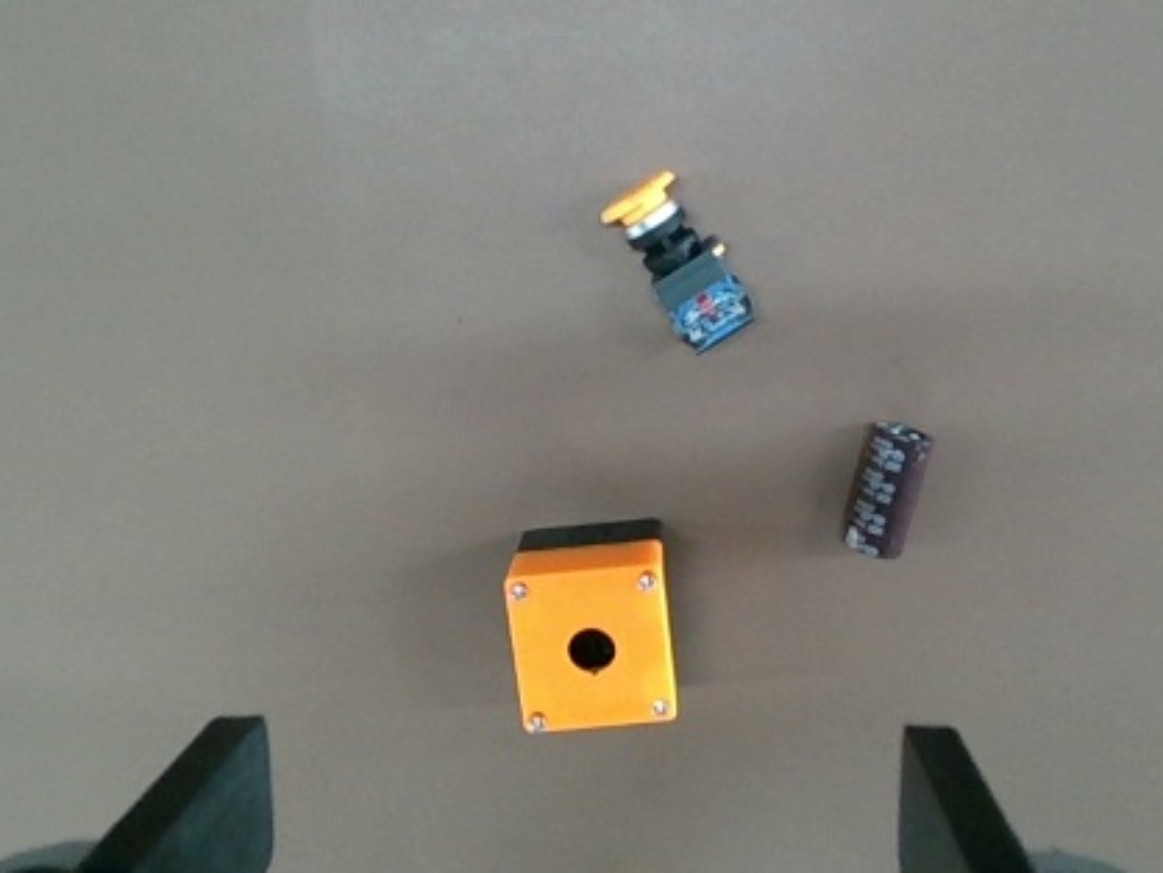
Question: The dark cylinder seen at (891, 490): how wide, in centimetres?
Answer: 3.2 cm

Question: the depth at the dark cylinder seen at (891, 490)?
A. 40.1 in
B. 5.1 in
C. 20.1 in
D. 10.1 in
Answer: C

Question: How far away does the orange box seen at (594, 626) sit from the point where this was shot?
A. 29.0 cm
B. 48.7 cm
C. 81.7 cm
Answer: B

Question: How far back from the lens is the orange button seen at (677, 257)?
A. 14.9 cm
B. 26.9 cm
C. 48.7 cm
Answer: C

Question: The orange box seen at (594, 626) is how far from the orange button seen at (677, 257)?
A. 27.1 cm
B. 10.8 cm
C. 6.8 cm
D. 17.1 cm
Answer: D

